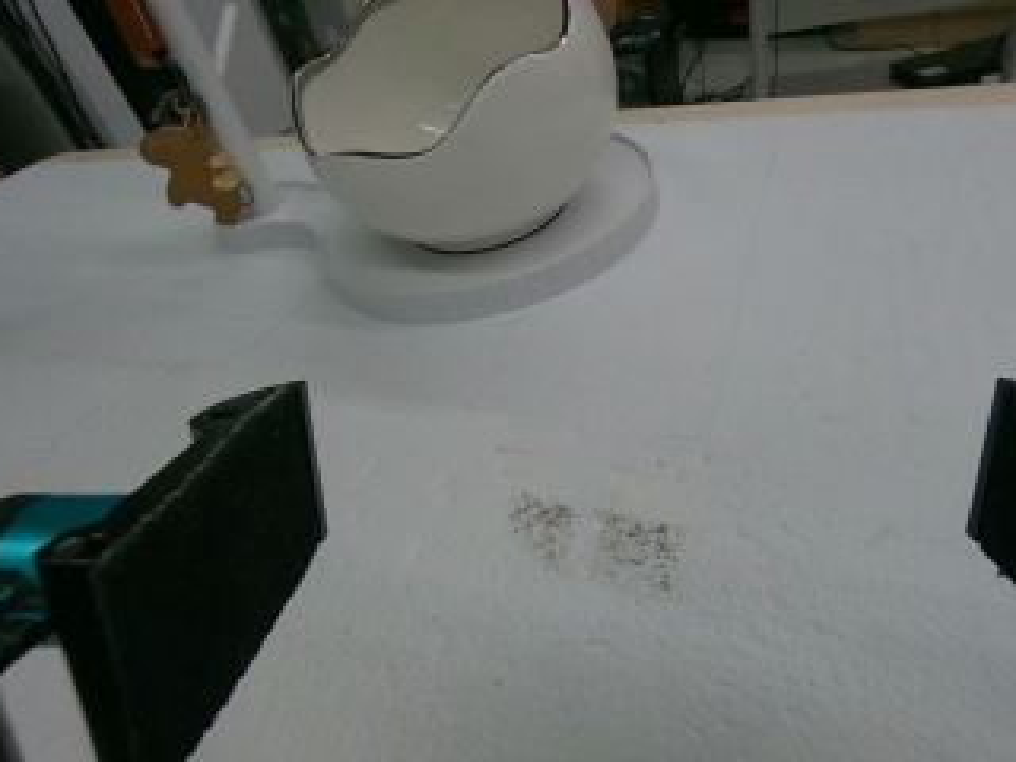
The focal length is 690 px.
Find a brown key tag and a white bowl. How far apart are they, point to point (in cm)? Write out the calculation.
Brown key tag: at (207, 185), depth ≈ 36.5 cm
White bowl: at (465, 68), depth ≈ 33.2 cm
Gap across the image ≈ 15.0 cm
Depth gap = 36.5 - 33.2 = 3.3 cm
Total distance = √(gap across the image² + depth gap²) = √(15.0² + 3.3²) = 15.4 cm
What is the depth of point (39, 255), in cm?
44.3
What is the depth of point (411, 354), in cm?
27.5
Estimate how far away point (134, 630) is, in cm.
6.1
